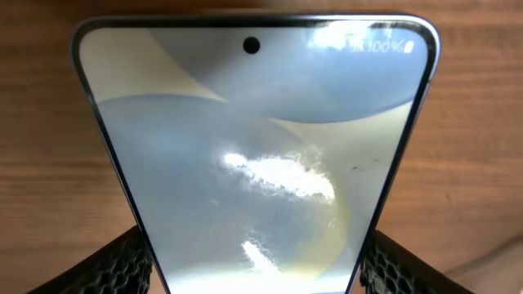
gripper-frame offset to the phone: 0.00 meters left / 0.05 meters up / 0.01 meters back
